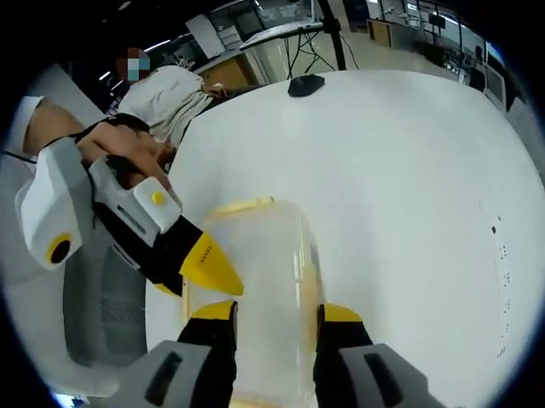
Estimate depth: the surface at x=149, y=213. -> Approximately 8 centimetres
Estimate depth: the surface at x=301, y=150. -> Approximately 26 centimetres
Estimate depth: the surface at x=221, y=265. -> Approximately 11 centimetres
